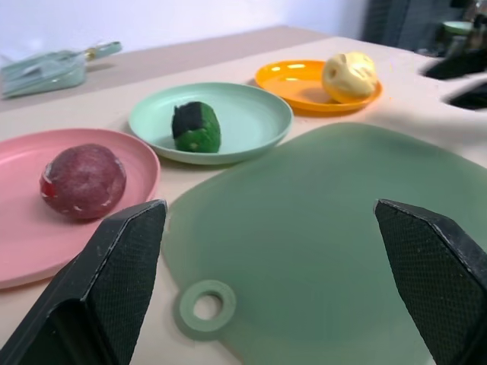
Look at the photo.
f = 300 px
Tell me how wide the maroon ball @ (x=84, y=182) is. In millimetres, please. Answer: 61 mm
How far does the camera sit from the maroon ball @ (x=84, y=182)? In millimetres, please. Answer: 220 mm
